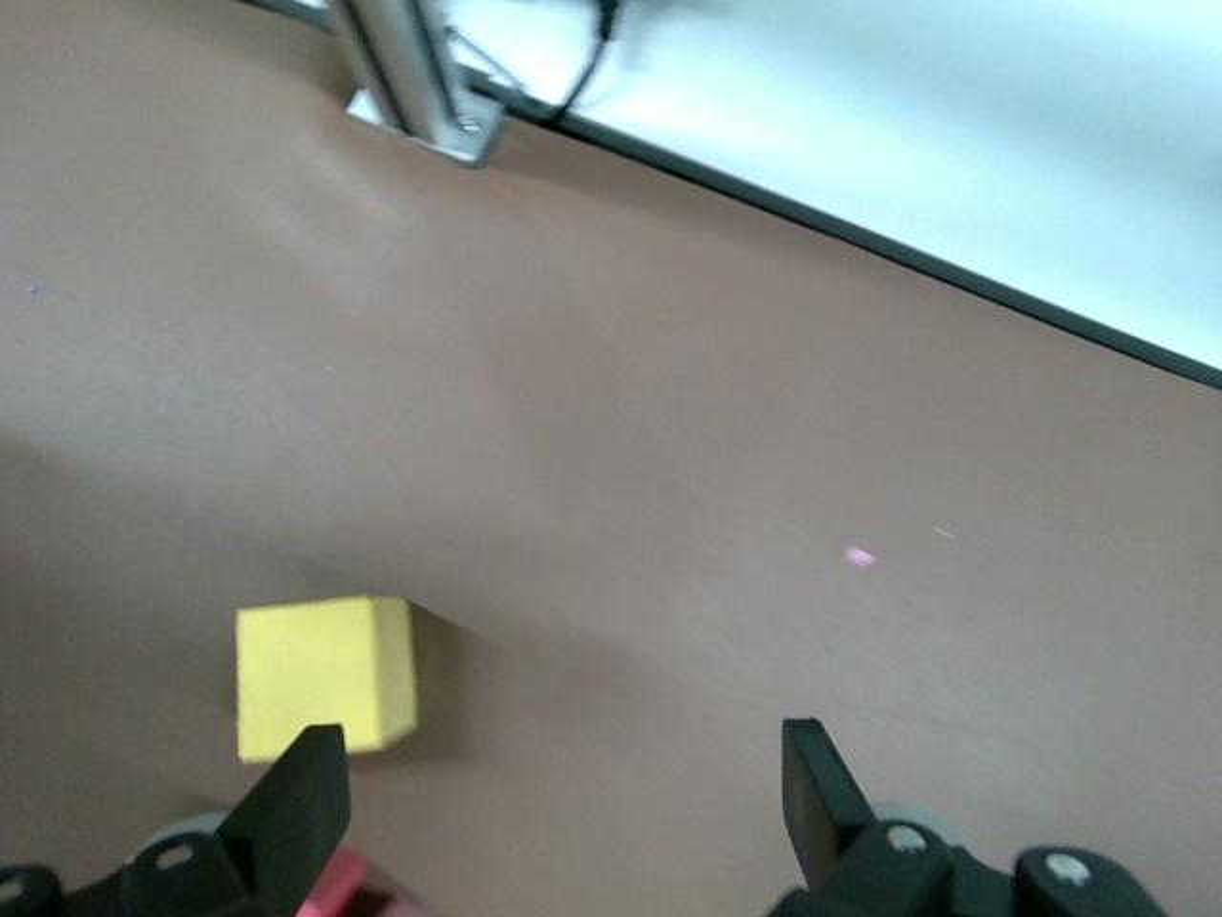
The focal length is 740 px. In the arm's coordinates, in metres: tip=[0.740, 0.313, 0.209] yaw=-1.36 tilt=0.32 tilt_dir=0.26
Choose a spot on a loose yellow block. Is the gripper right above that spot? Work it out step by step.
Loose yellow block: at (321, 675)
Going straight down, the gripper lands at: (598, 663)
Error right in the image ≈ -0.116 m
Error up in the image ≈ 0.001 m
Image right, in the arm's axes = (cos(yaw), sin(yaw)) = (cos(-1.36), sin(-1.36)) = (0.209, -0.978)
Image up, in the arm's axes = (-sin(yaw), cos(yaw)) = (0.978, 0.209)
Move = error right × image right + error up × image up = -0.116 × (0.209, -0.978) + 0.001 × (0.978, 0.209) = (-0.023, 0.114) m
Target = tip + move = (0.740, 0.313) + (-0.023, 0.114) = (0.717, 0.427) m
Length of the move = √((-0.023)² + 0.114²) = 0.116 m
Lined up (within 0.02 m)? 0.116 ≥ 0.02, so no
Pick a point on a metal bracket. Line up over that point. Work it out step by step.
Metal bracket: at (411, 86)
Going straight down, the gripper lands at: (598, 663)
Error right in the image ≈ -0.086 m
Error up in the image ≈ 0.280 m
Image right, in the arm's axes = (cos(yaw), sin(yaw)) = (cos(-1.36), sin(-1.36)) = (0.209, -0.978)
Image up, in the arm's axes = (-sin(yaw), cos(yaw)) = (0.978, 0.209)
Move = error right × image right + error up × image up = -0.086 × (0.209, -0.978) + 0.280 × (0.978, 0.209) = (0.256, 0.143) m
Target = tip + move = (0.740, 0.313) + (0.256, 0.143) = (0.996, 0.456) m
Length of the move = √(0.256² + 0.143²) = 0.293 m
Already lined up (within 0.02 m)? 0.293 ≥ 0.02, so no
